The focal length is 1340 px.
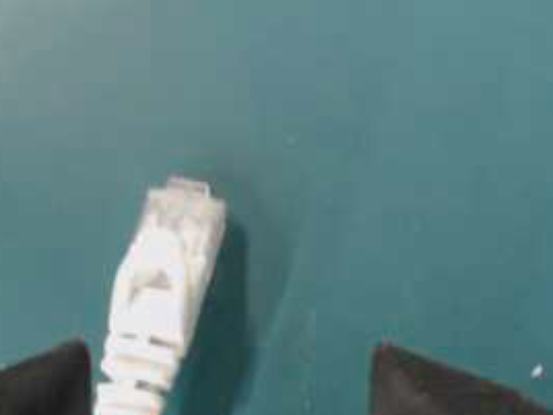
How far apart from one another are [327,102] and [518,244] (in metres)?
0.036

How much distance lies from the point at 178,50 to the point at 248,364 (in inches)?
2.01

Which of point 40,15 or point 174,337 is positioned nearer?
point 174,337

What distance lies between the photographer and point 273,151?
0.677ft

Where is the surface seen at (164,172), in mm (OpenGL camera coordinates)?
(-17, 5, -206)

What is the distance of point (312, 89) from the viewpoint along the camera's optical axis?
209 millimetres

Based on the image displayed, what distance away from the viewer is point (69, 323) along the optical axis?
0.199m

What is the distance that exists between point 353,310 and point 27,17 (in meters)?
0.070

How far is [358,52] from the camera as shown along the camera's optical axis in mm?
210

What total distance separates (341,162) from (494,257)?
27 millimetres

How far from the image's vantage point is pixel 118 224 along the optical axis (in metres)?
0.204

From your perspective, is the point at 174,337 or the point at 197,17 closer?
the point at 174,337

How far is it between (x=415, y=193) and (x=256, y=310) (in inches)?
1.18

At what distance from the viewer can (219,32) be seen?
0.697ft

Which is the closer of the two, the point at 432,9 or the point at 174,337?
the point at 174,337

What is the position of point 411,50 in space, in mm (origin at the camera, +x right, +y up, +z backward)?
(21, 24, -210)

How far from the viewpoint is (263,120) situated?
208mm

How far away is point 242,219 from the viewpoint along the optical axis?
0.203 meters

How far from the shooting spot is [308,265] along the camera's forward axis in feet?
0.659

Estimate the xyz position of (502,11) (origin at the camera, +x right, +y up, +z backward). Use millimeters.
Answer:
(35, 30, -211)

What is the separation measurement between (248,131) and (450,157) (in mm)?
31
